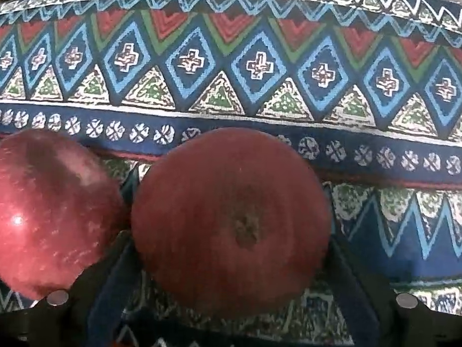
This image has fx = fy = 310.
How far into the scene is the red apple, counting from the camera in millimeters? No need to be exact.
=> 84
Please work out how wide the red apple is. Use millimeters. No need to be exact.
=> 63
